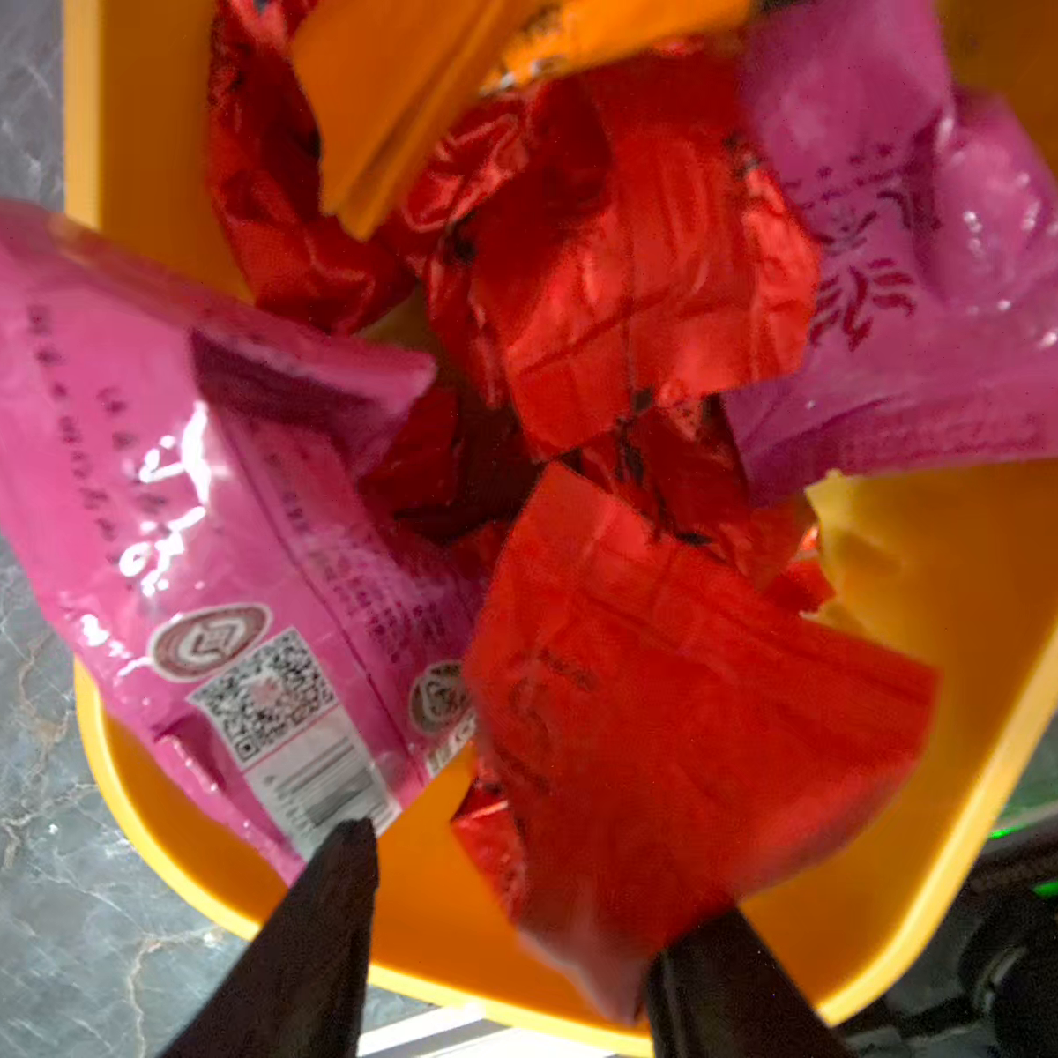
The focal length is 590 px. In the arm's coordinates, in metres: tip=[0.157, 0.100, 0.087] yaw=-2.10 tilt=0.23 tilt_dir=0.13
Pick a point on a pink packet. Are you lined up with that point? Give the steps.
Pink packet: pixel (181, 428)
Spot straight below the gripper: (540, 627)
Offset right in the picture ≈ -0.035 m
Offset up in the picture ≈ 0.065 m
Picture right, in the arm's axes = (cos(yaw), sin(yaw)) = (cos(-2.10), sin(-2.10)) = (-0.505, -0.863)
Picture up, in the arm's axes = (-sin(yaw), cos(yaw)) = (0.863, -0.505)
Move = offset right × picture right + offset up × picture up = -0.035 × (-0.505, -0.863) + 0.065 × (0.863, -0.505) = (0.074, -0.003) m
Goal = tip + move = (0.157, 0.100) + (0.074, -0.003) = (0.231, 0.097) m
Distance to move = √(0.074² + (-0.003)²) = 0.074 m
Lined up (within 0.02 m)? 0.074 ≥ 0.02, so no
